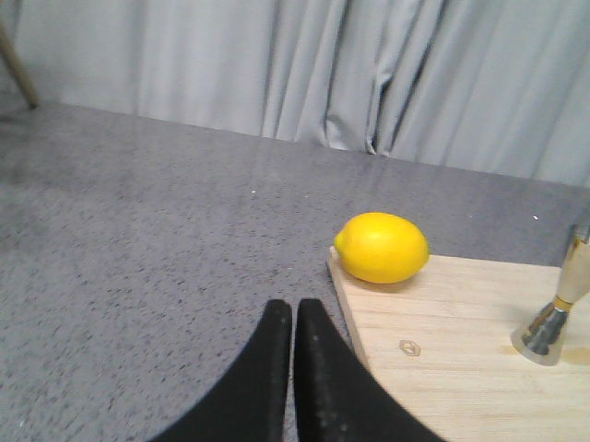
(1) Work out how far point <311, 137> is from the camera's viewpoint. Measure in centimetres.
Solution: 76.9cm
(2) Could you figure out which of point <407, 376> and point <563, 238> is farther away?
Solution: point <563, 238>
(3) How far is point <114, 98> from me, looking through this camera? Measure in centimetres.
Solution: 70.3cm
